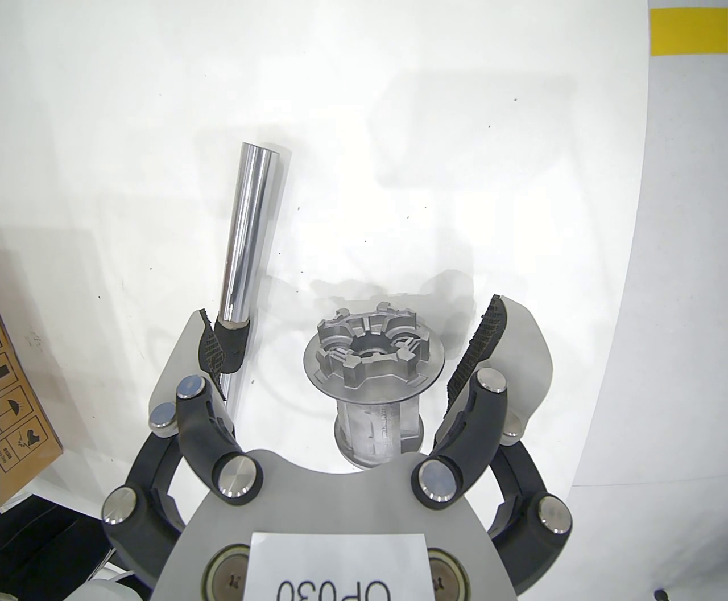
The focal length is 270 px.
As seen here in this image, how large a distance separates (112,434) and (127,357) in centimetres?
10.9

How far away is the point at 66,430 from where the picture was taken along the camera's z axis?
26.4 centimetres

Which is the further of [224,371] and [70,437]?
[70,437]

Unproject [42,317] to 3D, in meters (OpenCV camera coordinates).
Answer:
(-0.235, 0.017, 0.205)

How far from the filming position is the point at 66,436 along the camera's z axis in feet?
0.880

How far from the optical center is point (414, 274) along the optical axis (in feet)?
0.435

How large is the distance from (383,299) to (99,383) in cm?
24.3

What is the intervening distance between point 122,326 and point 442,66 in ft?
0.782

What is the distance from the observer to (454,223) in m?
0.121

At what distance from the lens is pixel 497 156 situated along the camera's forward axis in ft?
0.358

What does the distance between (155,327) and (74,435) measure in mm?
205

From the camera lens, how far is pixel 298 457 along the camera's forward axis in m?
0.194

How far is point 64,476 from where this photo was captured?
12.17 inches

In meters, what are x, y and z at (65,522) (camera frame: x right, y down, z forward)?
(-0.909, 0.744, 0.810)

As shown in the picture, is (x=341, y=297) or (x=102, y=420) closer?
(x=341, y=297)

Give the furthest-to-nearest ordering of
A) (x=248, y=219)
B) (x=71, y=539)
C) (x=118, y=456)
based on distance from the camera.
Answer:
1. (x=71, y=539)
2. (x=118, y=456)
3. (x=248, y=219)

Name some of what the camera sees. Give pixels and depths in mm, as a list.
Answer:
- rod [250,227]: 124 mm

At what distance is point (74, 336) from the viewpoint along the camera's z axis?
8.06 inches
